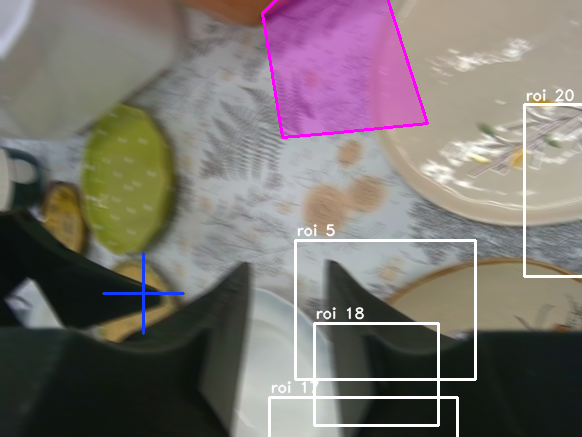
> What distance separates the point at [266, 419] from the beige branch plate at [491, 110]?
~33.5 cm
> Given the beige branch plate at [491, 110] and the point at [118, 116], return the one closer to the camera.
the beige branch plate at [491, 110]
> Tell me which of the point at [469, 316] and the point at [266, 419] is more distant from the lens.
the point at [266, 419]
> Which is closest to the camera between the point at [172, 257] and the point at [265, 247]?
the point at [265, 247]
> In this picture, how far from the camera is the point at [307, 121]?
~33.0 cm
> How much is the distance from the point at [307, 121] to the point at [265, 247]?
~12.9 cm
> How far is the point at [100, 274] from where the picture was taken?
~25.8 cm
